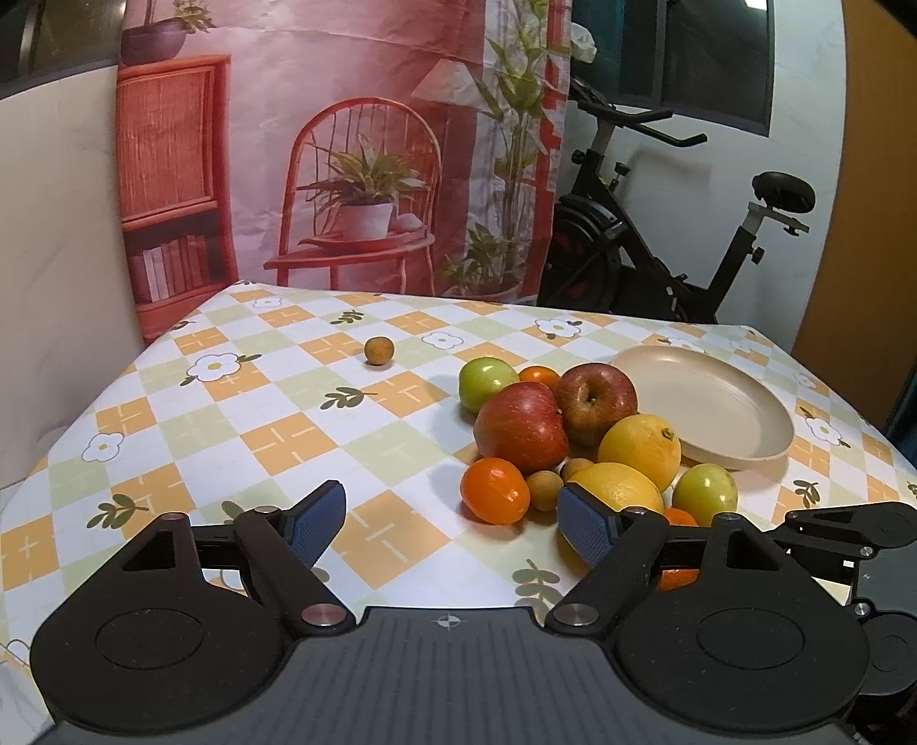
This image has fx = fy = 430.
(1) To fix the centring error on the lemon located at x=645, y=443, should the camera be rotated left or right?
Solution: right
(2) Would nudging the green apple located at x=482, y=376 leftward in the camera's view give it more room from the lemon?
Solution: yes
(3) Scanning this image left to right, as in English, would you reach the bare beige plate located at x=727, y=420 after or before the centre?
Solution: after
